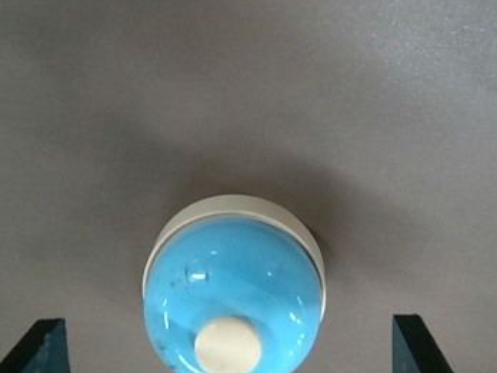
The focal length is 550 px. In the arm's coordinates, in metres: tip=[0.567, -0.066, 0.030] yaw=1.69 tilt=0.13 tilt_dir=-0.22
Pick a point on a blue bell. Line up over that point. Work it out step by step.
Blue bell: pixel (234, 297)
Where the gripper would land: (229, 326)
Error right in the picture ≈ 0.002 m
Error up in the picture ≈ 0.008 m
Picture right, in the arm's axes = (cos(yaw), sin(yaw)) = (cos(1.69), sin(1.69)) = (-0.119, 0.993)
Picture up, in the arm's axes = (-sin(yaw), cos(yaw)) = (-0.993, -0.119)
Move = error right × picture right + error up × picture up = 0.002 × (-0.119, 0.993) + 0.008 × (-0.993, -0.119) = (-0.008, 0.001) m
Goal = tip + move = (0.567, -0.066) + (-0.008, 0.001) = (0.559, -0.065) m
Distance to move = √((-0.008)² + 0.001²) = 0.008 m
Lined up before the move (within 0.02 m)? 0.008 < 0.02, so yes
